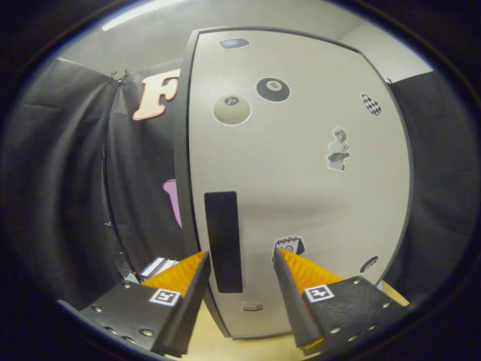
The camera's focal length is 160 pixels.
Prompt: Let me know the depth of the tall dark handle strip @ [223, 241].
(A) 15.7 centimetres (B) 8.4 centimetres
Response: A

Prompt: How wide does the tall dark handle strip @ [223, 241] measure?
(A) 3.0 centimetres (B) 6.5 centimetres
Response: A

